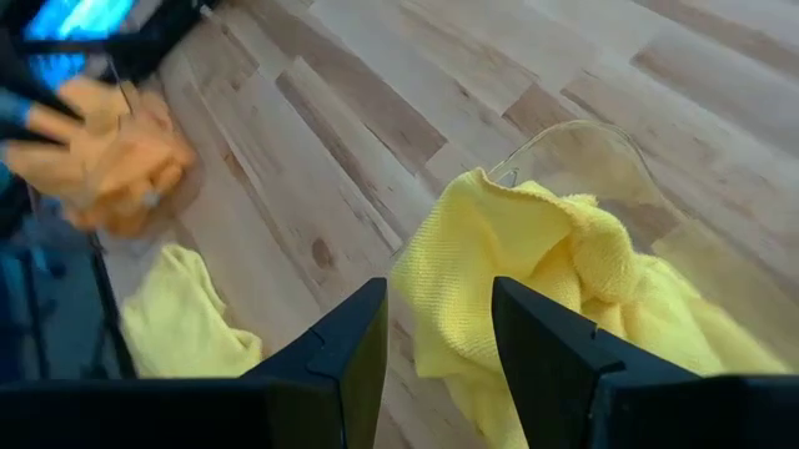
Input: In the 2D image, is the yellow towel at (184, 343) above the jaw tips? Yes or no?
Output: No
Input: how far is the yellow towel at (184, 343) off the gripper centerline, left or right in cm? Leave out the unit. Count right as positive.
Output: -22.0
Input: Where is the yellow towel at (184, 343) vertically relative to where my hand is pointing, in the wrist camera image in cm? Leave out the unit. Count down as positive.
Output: +18.2
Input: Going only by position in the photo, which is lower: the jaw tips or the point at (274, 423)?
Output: The point at (274, 423)
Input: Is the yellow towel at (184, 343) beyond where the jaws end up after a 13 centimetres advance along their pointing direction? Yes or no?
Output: Yes
